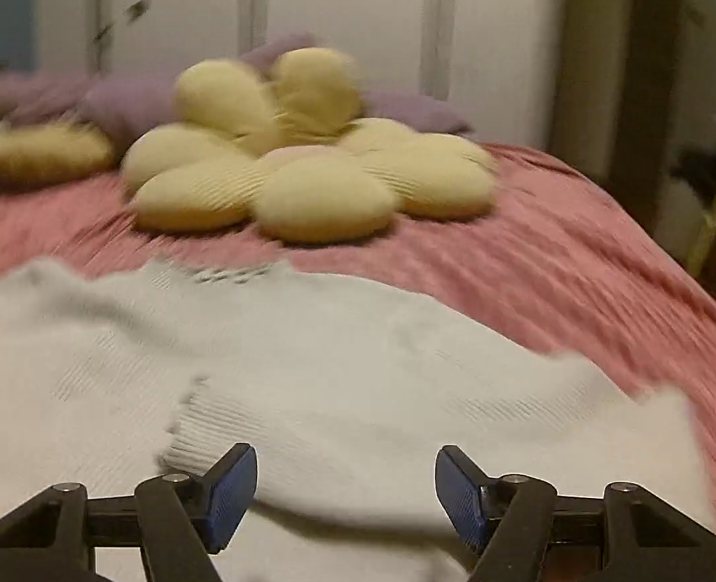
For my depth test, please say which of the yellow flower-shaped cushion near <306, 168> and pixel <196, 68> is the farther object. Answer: Pixel <196, 68>
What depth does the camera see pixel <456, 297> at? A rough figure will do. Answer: 39 centimetres
